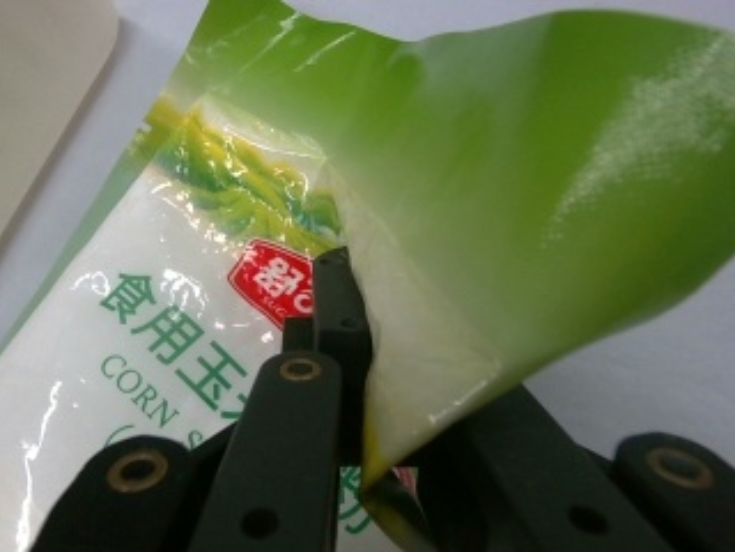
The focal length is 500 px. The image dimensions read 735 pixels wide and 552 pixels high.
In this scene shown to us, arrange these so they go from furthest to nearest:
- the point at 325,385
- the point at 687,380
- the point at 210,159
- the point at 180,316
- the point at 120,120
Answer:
the point at 120,120
the point at 210,159
the point at 180,316
the point at 687,380
the point at 325,385

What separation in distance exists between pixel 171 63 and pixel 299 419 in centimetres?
16.1

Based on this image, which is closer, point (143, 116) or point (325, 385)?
point (325, 385)

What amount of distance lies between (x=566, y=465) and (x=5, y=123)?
0.577 feet

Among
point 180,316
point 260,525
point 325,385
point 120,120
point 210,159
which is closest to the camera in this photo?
point 260,525

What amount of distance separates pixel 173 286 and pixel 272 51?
8.4cm

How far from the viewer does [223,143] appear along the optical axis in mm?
151

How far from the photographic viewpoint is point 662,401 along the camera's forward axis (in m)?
0.10

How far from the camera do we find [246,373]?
110 mm

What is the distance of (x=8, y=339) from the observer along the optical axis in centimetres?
15.2

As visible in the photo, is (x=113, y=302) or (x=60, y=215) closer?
(x=113, y=302)

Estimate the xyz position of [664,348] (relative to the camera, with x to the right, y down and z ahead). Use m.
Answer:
(0.061, 0.015, 0.107)

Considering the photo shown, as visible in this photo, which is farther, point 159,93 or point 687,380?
point 159,93

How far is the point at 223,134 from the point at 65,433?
9.9 centimetres

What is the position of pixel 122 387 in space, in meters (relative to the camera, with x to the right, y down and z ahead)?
(-0.068, 0.031, 0.134)

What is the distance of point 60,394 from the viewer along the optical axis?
0.14 m

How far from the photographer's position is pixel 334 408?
6.5 centimetres

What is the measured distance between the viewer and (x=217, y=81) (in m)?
0.16

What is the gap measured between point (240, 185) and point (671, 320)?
111mm

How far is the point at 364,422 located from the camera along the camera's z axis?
0.272 feet

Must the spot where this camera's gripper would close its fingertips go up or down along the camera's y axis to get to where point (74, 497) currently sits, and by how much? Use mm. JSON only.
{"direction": "down", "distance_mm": 17}

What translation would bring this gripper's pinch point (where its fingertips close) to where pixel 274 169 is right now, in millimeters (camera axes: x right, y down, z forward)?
(-26, -37, 29)

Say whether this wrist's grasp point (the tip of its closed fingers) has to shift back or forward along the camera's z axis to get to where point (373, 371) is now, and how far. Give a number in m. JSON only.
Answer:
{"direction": "back", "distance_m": 0.030}

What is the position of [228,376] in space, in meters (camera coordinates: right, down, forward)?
(-0.032, 0.023, 0.111)

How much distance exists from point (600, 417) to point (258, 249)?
0.09 meters

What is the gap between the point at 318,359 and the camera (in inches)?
2.99

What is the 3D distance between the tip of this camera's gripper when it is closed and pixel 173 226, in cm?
6.7
